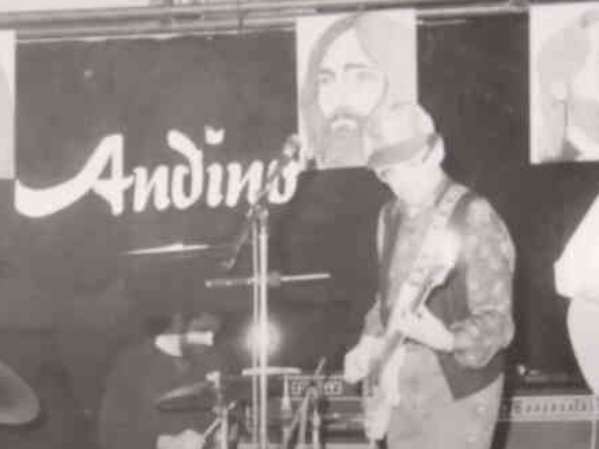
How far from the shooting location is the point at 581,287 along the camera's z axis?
4.72 m

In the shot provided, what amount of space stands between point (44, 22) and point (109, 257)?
4.71ft

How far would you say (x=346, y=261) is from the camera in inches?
300

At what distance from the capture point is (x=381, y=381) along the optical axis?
458cm

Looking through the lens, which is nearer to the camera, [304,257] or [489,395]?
[489,395]

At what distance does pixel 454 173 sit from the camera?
298 inches

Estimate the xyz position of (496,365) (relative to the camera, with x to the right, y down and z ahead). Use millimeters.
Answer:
(671, 487, 4440)

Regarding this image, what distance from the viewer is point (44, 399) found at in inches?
311

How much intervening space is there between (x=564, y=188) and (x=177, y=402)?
111 inches

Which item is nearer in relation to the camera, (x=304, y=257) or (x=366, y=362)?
(x=366, y=362)

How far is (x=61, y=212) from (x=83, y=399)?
122cm

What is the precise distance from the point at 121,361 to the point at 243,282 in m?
2.28

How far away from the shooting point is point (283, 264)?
764 cm

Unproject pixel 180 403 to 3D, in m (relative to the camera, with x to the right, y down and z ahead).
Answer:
(-0.57, 0.87, 6.10)

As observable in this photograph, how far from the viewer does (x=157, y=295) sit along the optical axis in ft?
25.5

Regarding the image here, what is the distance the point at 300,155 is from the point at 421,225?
1.65 ft

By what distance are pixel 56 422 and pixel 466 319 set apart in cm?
417

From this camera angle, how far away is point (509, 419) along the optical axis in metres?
6.89

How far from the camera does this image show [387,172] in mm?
4625

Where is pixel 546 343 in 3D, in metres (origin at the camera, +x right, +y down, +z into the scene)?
(1.43, 0.70, 7.56)

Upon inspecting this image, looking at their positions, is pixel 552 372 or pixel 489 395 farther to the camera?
pixel 552 372
